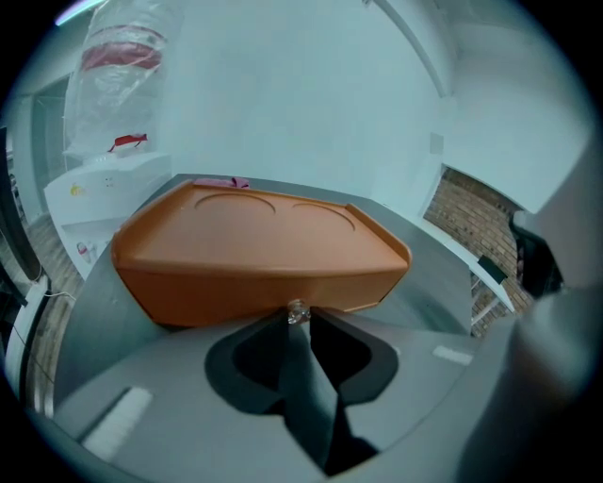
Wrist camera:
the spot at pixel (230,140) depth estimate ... 17.3 inches
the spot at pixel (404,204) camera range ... 46.1 inches
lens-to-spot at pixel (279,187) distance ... 21.1 inches
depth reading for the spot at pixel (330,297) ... 4.4 inches
